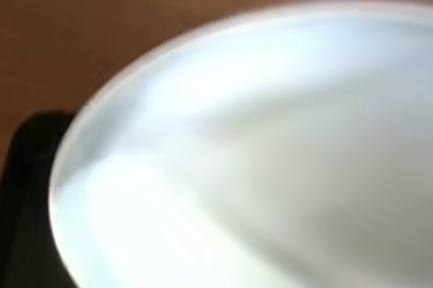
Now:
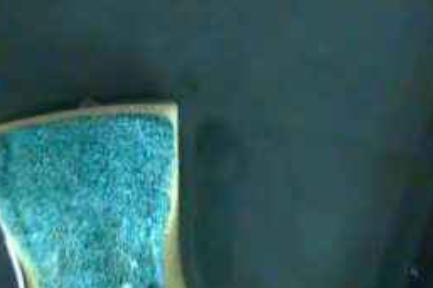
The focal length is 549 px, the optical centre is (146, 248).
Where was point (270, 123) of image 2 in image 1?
out of view
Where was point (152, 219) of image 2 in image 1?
out of view
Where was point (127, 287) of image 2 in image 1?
out of view
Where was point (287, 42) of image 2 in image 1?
out of view
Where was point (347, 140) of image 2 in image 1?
out of view
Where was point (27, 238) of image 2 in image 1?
out of view
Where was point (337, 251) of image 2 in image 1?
out of view
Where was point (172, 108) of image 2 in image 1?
out of view
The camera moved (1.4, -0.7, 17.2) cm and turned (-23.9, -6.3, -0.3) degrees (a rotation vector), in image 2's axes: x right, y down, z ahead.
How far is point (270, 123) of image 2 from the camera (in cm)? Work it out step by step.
Same point in image 1: out of view, so can't triangulate
Estimated depth ≈ 16.2 cm
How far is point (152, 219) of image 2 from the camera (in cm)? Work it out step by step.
Same point in image 1: out of view, so can't triangulate
Estimated depth ≈ 14.5 cm
